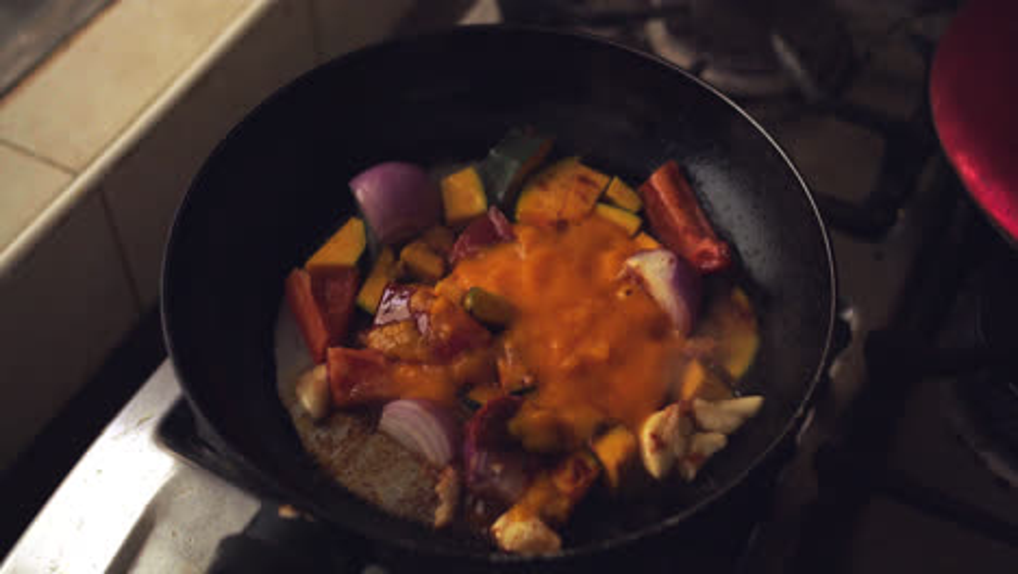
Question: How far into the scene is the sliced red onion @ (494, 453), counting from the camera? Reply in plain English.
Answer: The camera sees the sliced red onion @ (494, 453) at a depth of 544 mm.

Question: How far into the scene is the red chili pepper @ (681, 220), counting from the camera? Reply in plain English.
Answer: The camera sees the red chili pepper @ (681, 220) at a depth of 621 mm.

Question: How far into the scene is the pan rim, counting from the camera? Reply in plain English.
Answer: The camera sees the pan rim at a depth of 481 mm.

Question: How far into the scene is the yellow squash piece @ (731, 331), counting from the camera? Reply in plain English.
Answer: The camera sees the yellow squash piece @ (731, 331) at a depth of 602 mm.

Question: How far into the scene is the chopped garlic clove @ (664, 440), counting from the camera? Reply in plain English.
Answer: The camera sees the chopped garlic clove @ (664, 440) at a depth of 548 mm.

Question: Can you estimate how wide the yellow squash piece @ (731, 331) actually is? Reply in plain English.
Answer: Edge to edge, the yellow squash piece @ (731, 331) spans 27 mm.

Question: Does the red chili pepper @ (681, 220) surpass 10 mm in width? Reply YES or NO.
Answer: YES

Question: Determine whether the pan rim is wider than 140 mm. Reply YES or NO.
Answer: YES

